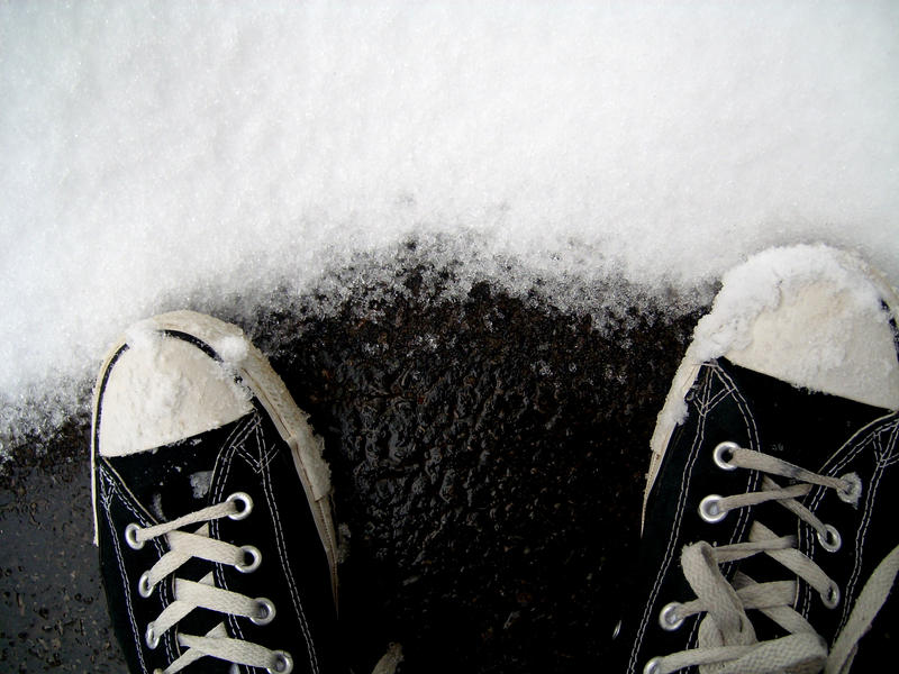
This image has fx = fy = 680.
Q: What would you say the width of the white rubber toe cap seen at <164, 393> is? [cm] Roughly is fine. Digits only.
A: 7
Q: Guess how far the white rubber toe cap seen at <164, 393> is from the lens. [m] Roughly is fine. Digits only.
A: 0.32
